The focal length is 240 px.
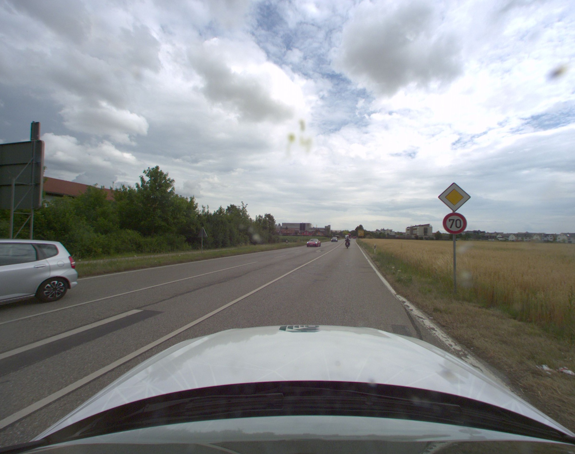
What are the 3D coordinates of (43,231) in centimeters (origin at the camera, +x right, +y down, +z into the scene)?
(-1421, 29, 1475)

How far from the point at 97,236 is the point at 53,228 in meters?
2.66

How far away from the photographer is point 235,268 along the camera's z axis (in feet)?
37.9

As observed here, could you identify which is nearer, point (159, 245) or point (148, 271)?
point (148, 271)

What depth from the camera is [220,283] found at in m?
8.03

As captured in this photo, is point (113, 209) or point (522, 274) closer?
point (522, 274)

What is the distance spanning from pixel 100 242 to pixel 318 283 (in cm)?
1740

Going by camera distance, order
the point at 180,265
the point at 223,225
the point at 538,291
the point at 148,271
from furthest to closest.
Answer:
1. the point at 223,225
2. the point at 180,265
3. the point at 148,271
4. the point at 538,291

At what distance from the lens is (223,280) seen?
28.0ft

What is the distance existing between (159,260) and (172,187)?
519 inches

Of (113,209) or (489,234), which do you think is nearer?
(489,234)

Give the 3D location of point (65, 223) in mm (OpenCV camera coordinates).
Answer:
(-13585, -197, 15462)

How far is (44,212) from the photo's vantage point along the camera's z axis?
15.3 m

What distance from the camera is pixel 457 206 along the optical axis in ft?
21.4

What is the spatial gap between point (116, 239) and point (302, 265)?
15.9m

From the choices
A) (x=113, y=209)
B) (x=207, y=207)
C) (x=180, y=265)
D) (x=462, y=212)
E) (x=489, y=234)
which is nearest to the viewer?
(x=489, y=234)

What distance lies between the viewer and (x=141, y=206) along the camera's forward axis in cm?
2702

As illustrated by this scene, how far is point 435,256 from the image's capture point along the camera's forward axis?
1167 cm

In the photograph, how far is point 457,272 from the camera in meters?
8.15

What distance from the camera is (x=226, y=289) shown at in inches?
275

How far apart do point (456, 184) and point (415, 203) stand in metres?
1.34

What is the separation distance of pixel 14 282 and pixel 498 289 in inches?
430

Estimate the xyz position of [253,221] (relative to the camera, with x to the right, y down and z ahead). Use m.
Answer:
(-6.19, -0.87, 44.70)
